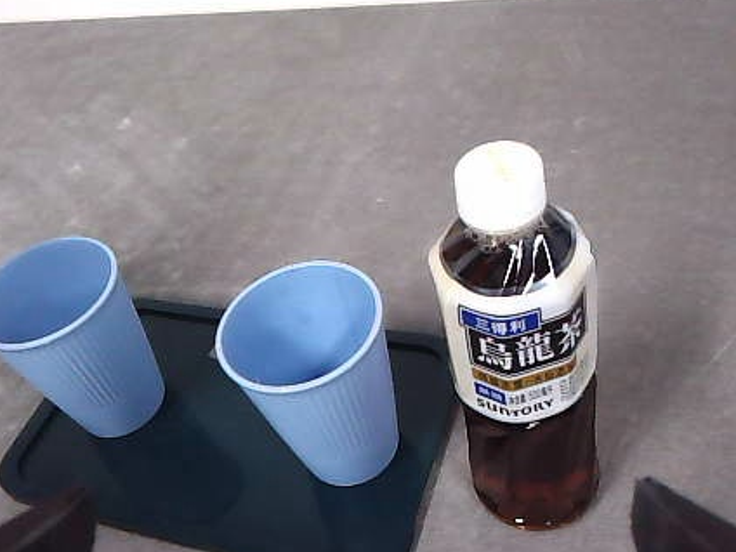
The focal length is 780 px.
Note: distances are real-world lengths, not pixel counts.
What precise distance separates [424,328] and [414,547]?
14.6 centimetres

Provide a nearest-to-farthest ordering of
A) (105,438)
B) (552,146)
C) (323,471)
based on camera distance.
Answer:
(323,471) < (105,438) < (552,146)

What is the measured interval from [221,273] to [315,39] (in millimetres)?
311

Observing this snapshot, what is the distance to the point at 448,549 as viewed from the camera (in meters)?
0.393

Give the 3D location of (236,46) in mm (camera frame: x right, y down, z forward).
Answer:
(-131, -229, 796)

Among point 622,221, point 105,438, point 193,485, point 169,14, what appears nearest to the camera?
point 193,485

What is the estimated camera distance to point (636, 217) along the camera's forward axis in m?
0.528

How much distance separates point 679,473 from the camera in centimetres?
39.8

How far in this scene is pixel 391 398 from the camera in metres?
0.406

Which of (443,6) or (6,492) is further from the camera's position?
(443,6)

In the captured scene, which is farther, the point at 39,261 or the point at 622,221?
the point at 622,221

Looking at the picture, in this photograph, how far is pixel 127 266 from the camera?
0.597 meters

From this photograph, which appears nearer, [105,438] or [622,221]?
[105,438]

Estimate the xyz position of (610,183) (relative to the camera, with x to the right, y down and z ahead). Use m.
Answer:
(0.170, -0.065, 0.556)

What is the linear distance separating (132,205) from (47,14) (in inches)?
15.73

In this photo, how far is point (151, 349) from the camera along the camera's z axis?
482 millimetres

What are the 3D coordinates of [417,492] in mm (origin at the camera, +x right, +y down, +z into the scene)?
(26, 116, 413)

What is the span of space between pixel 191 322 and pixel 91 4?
520 millimetres

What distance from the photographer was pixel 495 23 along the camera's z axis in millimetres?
732

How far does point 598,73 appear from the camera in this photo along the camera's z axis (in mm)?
647

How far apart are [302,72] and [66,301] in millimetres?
359

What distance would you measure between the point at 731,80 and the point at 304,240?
13.54 inches

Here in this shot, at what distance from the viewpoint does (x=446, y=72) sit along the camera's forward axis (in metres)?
0.693
